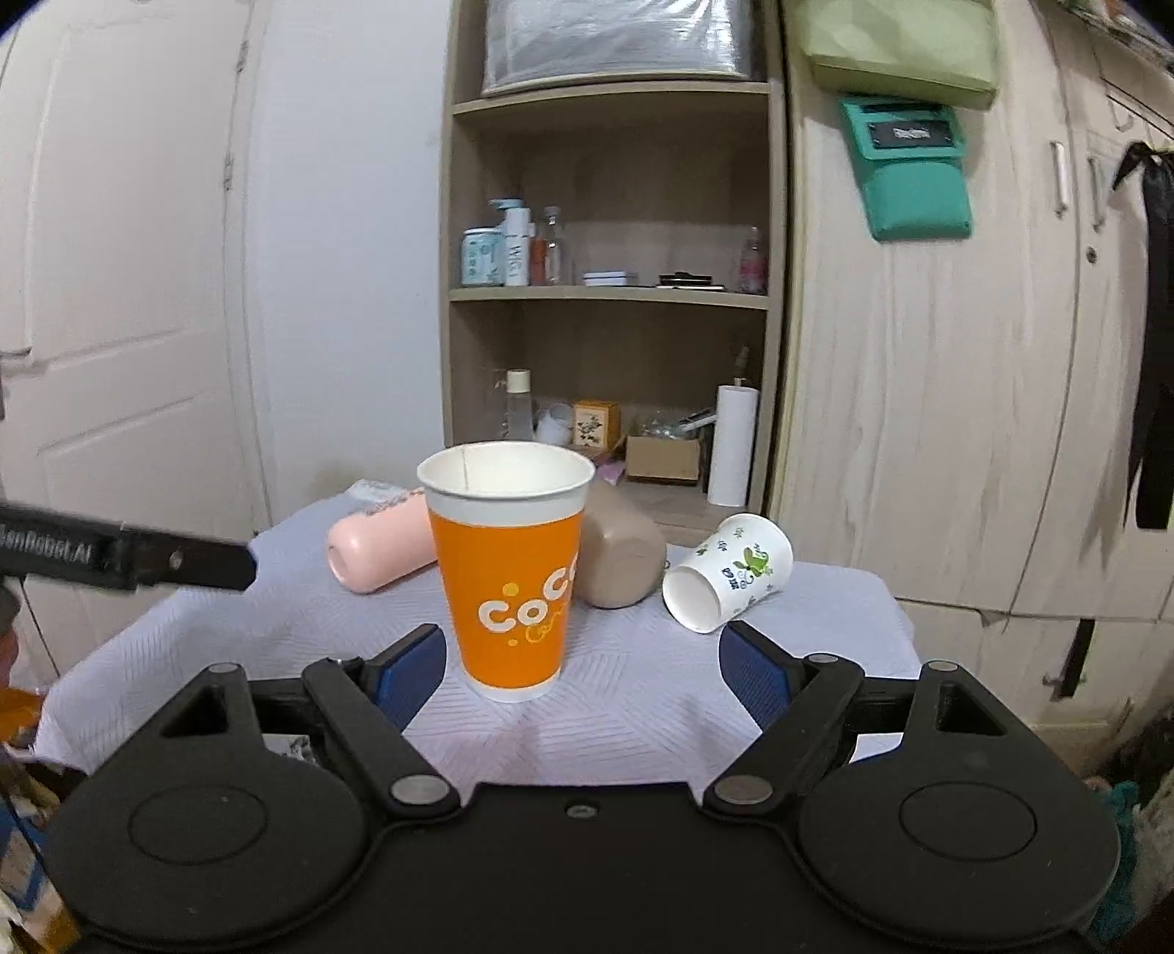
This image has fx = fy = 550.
Looking from the camera, should the label 'the white floral cup at 726,573 is on the right of the orange paper cup at 513,579' be rejected? Answer: No.
If the arm slides the orange paper cup at 513,579 to the right in the image, does that move it toward or away from the white floral cup at 726,573? Answer: Toward.
